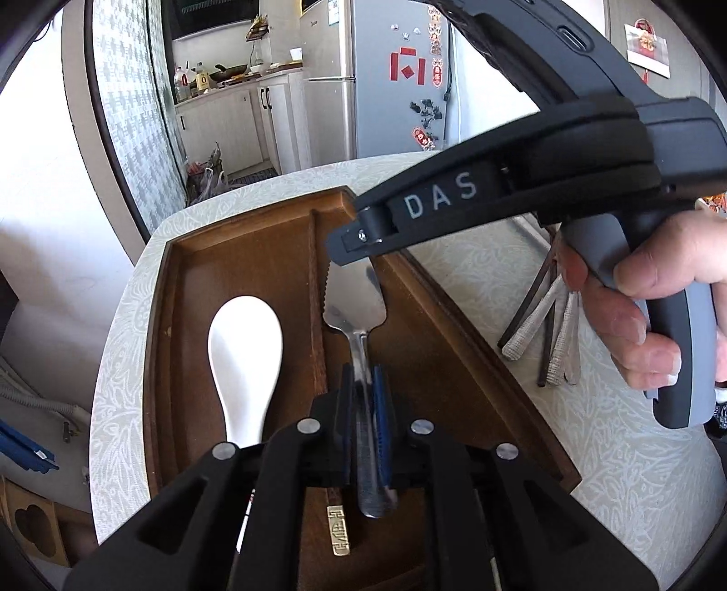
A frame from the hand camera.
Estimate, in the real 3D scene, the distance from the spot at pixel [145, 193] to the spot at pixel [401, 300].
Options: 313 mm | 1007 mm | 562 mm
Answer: 1007 mm
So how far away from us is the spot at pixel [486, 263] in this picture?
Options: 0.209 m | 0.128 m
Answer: 0.209 m
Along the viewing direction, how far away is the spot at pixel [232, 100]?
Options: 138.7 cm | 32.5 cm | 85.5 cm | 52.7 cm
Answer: 138.7 cm
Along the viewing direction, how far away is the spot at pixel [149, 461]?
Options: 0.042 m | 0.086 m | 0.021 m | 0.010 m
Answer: 0.086 m
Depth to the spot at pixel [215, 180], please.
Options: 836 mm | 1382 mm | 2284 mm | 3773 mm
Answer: 1382 mm
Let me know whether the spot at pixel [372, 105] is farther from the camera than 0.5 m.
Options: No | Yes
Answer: Yes
